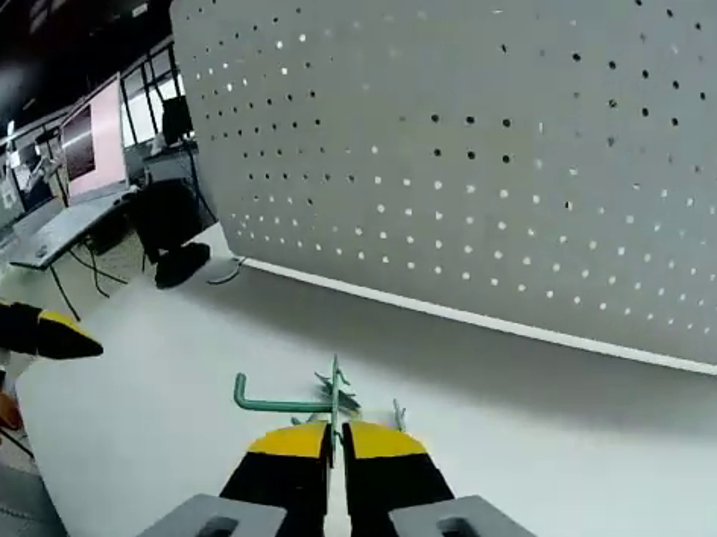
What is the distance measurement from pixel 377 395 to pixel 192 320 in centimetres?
23.2

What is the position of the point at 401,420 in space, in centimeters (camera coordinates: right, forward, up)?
(3.0, 19.7, -10.2)

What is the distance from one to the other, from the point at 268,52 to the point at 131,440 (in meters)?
0.37

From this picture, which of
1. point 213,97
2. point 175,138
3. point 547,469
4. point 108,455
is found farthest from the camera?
point 175,138

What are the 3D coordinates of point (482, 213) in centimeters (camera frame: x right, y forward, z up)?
(9.5, 23.0, 4.2)

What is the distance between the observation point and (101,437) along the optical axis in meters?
0.19

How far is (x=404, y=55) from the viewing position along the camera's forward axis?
7.47 inches

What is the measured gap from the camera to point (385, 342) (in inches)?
11.07

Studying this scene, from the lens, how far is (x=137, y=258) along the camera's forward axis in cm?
231.6

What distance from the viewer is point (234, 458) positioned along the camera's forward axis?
0.19 metres

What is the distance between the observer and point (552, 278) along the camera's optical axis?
0.739 feet

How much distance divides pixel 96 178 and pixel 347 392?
0.69 m

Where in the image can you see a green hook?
(293, 407)

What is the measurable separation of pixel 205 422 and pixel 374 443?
199mm

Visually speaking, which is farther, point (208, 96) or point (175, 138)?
point (175, 138)

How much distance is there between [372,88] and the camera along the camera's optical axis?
0.708 feet

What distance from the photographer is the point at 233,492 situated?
5.6 cm

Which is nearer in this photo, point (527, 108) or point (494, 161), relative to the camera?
point (527, 108)
